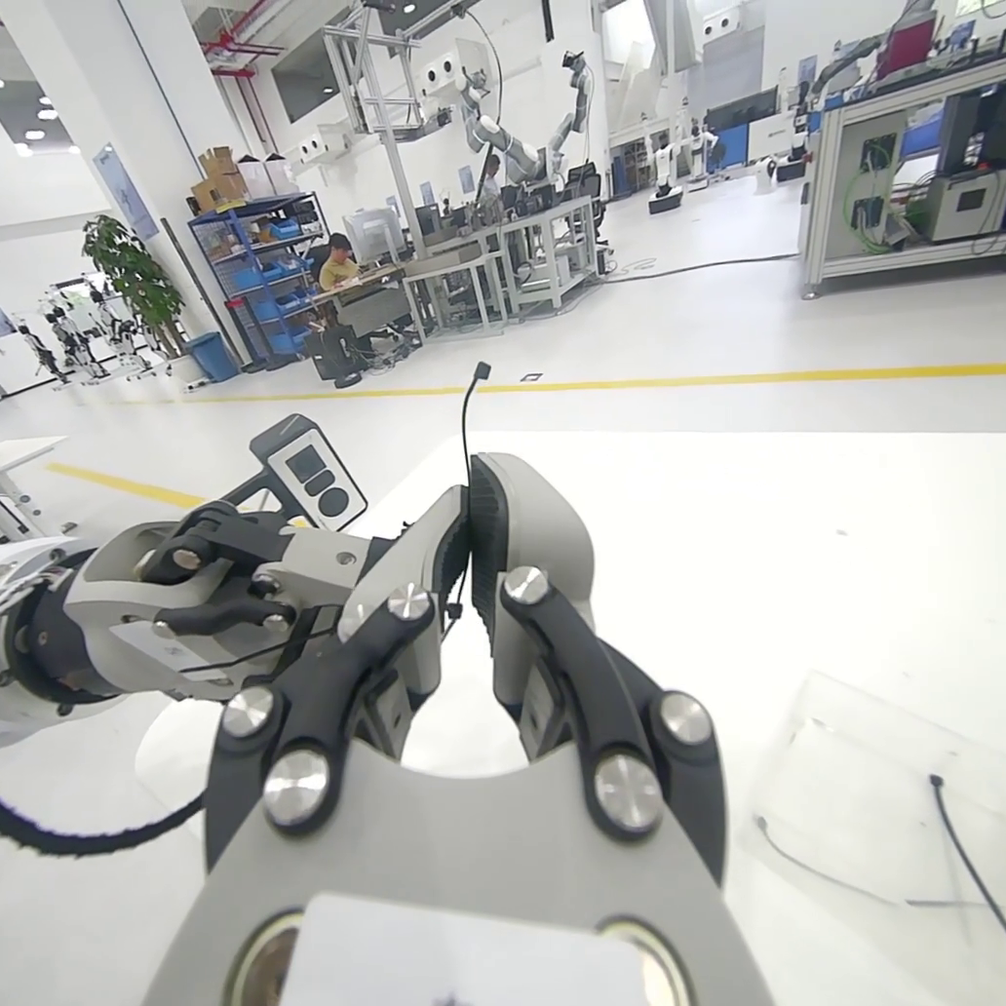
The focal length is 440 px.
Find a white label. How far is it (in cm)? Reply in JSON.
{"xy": [370, 963], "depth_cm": 4.3}
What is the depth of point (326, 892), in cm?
4.9
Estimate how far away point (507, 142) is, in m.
3.250
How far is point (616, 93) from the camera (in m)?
4.961
